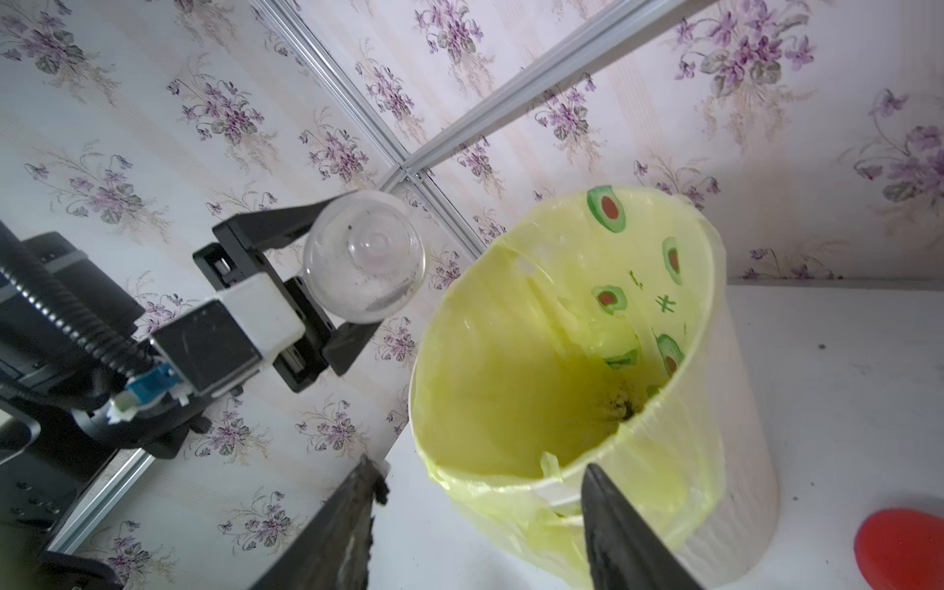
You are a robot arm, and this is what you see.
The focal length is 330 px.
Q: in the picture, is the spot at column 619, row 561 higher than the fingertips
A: No
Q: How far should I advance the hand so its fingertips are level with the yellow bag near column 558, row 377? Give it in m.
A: 0.280 m
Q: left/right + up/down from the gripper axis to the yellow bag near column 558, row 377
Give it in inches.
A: Right 4.2 in, then down 7.8 in
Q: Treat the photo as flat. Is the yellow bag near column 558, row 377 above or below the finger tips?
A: Above
